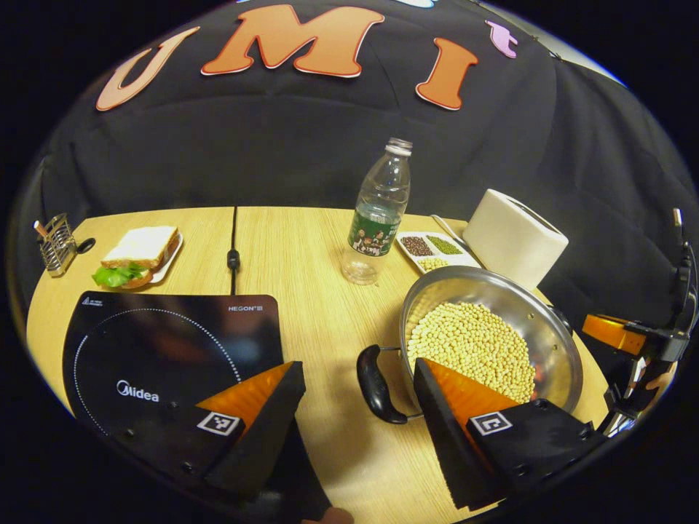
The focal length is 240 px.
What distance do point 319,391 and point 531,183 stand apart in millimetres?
1084

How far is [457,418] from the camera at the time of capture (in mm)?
71

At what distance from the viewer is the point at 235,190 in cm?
47.8

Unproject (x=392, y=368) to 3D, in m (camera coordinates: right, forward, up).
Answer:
(0.050, 0.243, -0.142)

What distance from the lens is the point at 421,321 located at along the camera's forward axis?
11.39 inches

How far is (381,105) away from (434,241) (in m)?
0.372

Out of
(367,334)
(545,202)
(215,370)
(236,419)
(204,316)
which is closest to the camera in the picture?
(236,419)

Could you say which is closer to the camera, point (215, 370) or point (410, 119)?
point (215, 370)

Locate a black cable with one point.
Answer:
(233, 254)

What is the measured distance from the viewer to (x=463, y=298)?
1.070 ft

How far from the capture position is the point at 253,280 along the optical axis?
0.311 m

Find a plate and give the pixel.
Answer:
(173, 255)

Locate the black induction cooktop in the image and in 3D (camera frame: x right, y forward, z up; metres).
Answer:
(165, 342), at (-0.175, 0.156, -0.086)

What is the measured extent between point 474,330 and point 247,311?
29.9 cm

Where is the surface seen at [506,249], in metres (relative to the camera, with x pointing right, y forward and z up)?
(0.309, 0.384, 0.029)

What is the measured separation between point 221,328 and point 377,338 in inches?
7.26

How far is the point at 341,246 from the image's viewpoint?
0.430 meters

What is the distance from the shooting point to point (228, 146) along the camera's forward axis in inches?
15.55

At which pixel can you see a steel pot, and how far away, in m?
(547, 331), 0.246 m

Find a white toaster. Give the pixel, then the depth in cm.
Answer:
(515, 236), 36.0 cm

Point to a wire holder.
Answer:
[56, 244]

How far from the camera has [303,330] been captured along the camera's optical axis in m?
0.265

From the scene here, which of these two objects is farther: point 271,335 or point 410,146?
point 410,146
